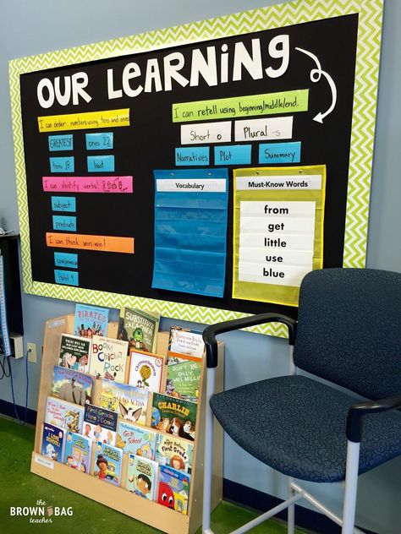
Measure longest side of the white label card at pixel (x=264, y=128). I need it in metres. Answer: The span of the white label card at pixel (x=264, y=128) along its longest direction is 0.22 metres.
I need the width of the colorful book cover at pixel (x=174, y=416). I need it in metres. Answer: The colorful book cover at pixel (x=174, y=416) is roughly 0.22 metres across.
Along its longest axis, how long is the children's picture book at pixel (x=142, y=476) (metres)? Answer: The estimate for the length of the children's picture book at pixel (x=142, y=476) is 0.20 metres.
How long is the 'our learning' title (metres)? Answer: Tip to tip, the 'our learning' title measures about 1.05 metres.
